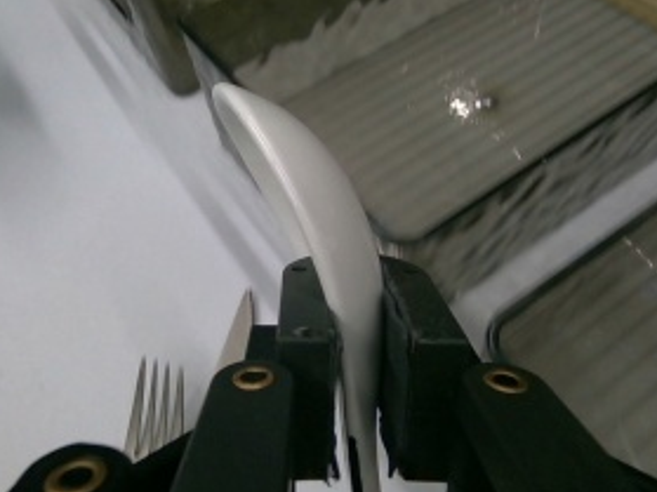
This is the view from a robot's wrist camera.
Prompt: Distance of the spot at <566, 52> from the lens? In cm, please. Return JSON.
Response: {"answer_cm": 29.3}

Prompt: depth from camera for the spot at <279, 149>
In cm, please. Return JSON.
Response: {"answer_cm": 9.5}

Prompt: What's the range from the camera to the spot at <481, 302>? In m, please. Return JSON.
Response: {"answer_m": 0.217}

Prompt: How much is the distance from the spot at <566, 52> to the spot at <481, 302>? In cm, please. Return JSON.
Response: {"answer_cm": 16.5}

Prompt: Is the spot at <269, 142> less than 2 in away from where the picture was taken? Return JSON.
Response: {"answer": false}

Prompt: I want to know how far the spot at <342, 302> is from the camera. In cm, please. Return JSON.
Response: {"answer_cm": 8.4}

